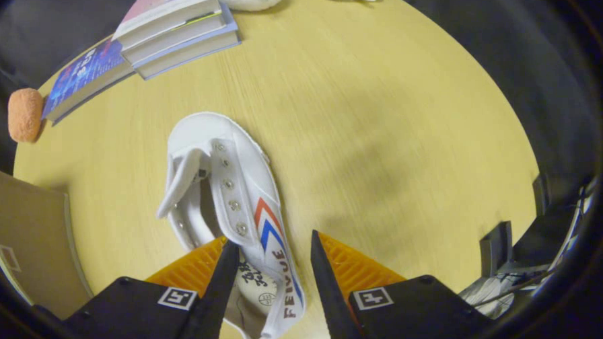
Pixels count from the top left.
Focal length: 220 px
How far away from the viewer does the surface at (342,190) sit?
Roughly 213 mm from the viewpoint.
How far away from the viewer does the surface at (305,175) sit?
Roughly 217 mm from the viewpoint.
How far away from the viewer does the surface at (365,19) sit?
Roughly 299 mm from the viewpoint.
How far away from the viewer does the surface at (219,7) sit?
Roughly 208 mm from the viewpoint.
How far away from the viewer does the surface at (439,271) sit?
Roughly 186 mm from the viewpoint.
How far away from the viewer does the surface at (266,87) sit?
Roughly 250 mm from the viewpoint.
